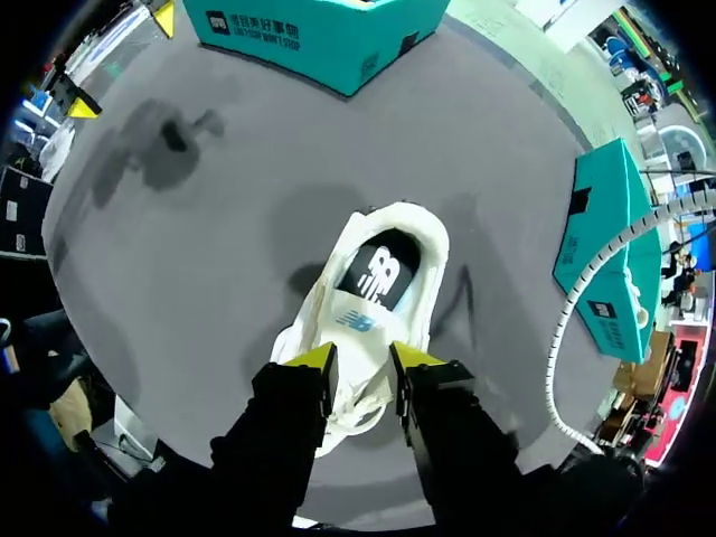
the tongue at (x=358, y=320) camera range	17.6cm
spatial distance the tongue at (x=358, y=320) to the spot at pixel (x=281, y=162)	19.5cm
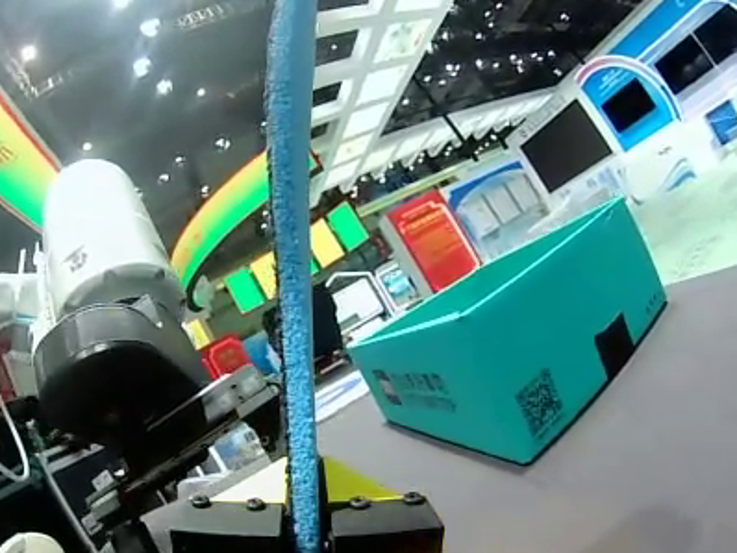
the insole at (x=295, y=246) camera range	7.8cm
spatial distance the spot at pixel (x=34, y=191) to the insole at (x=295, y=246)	705.5cm
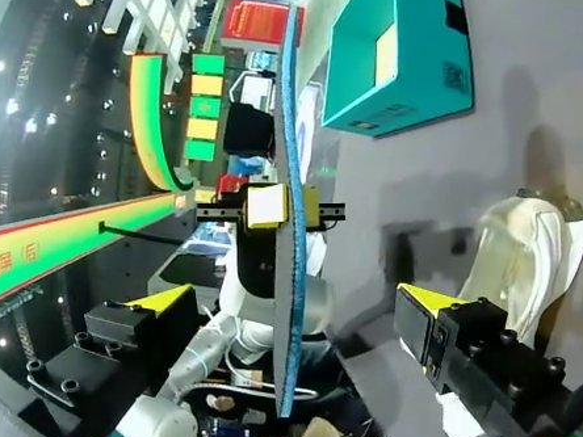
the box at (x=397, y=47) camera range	28.8cm
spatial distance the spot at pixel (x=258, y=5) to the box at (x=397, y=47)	783.4cm
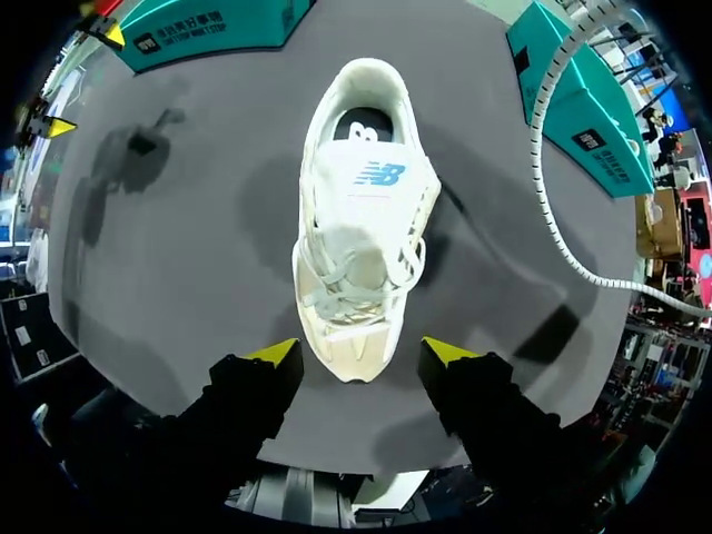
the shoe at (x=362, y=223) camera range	14.7cm
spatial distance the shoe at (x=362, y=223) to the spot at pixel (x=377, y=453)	33.2cm
